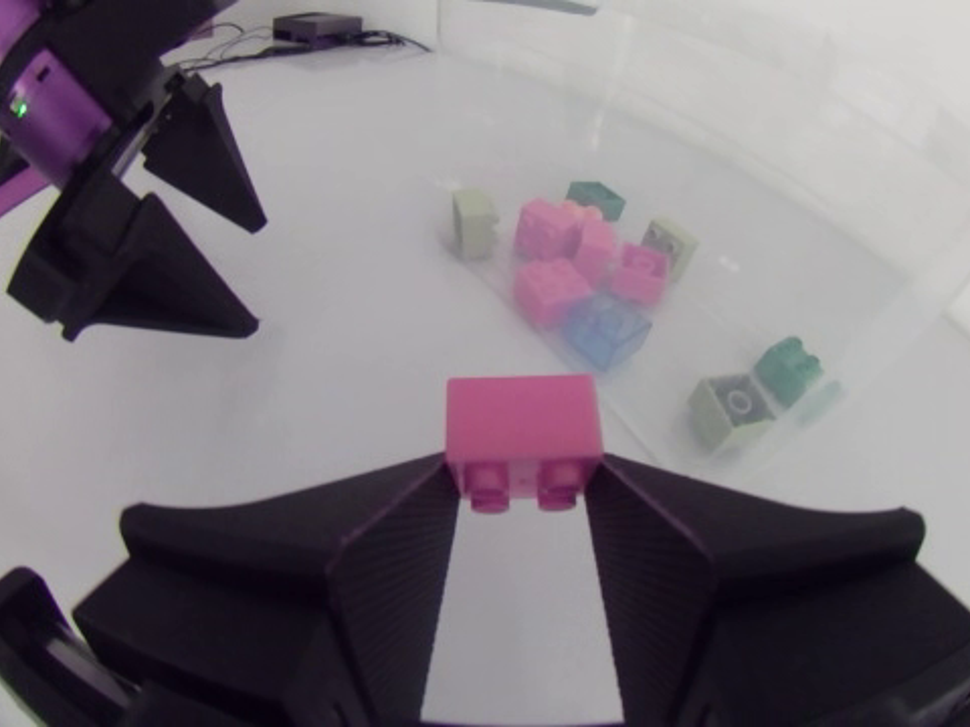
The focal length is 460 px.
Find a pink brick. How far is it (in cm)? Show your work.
Location: (522, 433)
Opposite edges: (447, 446), (600, 442)
Apparent size = sqrt((600 - 447)**2 + (446 - 442)**2) = 153 px
True size ~ 3.1 cm
Distance from the camera = focal length * true size / apparent size = 460 * 3.1 / 153 = 9.3 cm
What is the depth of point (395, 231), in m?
0.29
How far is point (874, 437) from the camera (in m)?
0.23
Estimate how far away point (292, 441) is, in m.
0.17
